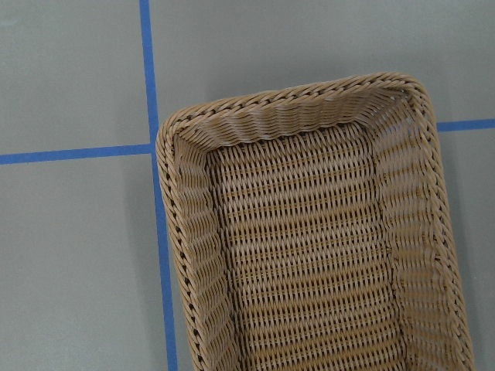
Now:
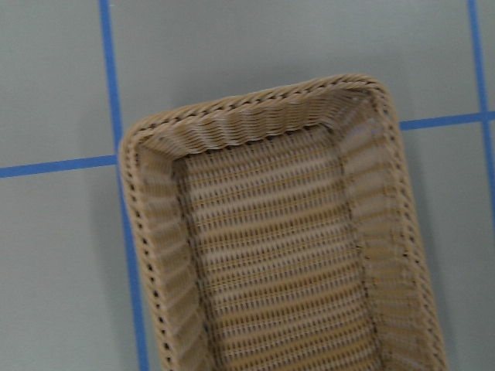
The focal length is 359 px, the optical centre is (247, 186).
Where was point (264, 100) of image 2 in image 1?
[299, 95]
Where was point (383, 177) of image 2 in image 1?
[418, 178]
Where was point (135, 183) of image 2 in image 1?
[171, 173]
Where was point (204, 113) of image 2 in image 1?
[240, 106]
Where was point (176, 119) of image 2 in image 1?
[212, 111]
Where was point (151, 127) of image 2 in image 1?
[188, 118]
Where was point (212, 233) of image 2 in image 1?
[242, 226]
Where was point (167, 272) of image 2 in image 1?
[198, 261]
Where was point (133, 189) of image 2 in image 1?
[168, 179]
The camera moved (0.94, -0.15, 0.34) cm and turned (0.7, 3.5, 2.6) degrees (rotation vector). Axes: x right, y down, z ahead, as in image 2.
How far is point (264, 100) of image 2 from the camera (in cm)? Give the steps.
Same point in image 1: (299, 95)
Lens distortion: small
Corrected for the turn = (299, 95) rotated by (-0.7, -3.5, -2.6) degrees = (273, 98)
Disparity in x = 273 - 264 = 9 px, too small to triangulate
Depth: about 31.6 cm
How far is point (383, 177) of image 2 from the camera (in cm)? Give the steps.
Same point in image 1: (418, 178)
Lens distortion: small
Corrected for the turn = (418, 178) rotated by (-0.7, -3.5, -2.6) degrees = (391, 175)
Disparity in x = 391 - 383 = 8 px, too small to triangulate
Depth: about 33.6 cm
